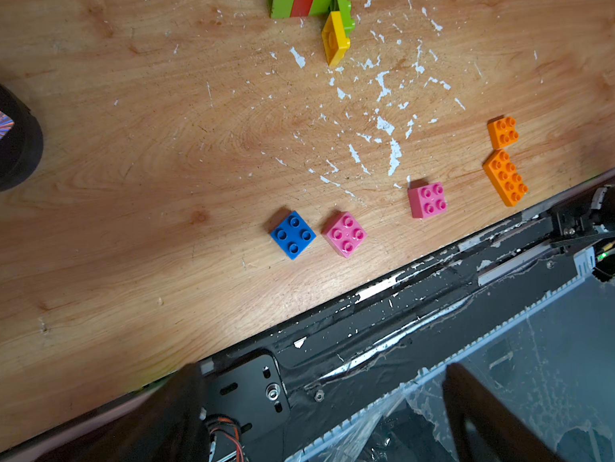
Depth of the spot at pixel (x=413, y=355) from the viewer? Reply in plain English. Its depth is about 12.2 in.
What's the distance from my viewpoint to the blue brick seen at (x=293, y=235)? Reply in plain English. It's about 10.0 in away.
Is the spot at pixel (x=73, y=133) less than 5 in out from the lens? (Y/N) N
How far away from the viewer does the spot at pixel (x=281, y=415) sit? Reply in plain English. Roughly 10.7 in from the viewpoint.
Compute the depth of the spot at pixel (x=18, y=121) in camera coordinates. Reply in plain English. It's roughly 7.8 in from the lens.
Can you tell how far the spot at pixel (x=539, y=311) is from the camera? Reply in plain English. I'd estimate 14.3 in.
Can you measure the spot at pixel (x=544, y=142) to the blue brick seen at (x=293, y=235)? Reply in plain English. The distance is about 15.3 in.
